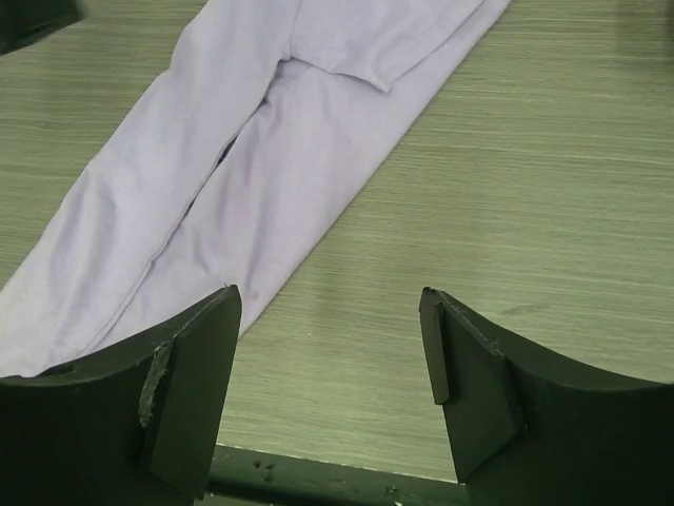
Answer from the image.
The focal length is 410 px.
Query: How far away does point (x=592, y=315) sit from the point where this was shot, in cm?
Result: 33.9 centimetres.
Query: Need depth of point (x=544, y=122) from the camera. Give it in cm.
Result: 35.4 centimetres.
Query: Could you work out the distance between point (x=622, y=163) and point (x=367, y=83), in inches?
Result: 9.0 inches.
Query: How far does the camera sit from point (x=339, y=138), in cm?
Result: 36.8 centimetres.
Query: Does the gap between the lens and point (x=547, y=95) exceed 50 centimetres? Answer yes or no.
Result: No.
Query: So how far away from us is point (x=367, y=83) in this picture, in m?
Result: 0.372 metres.
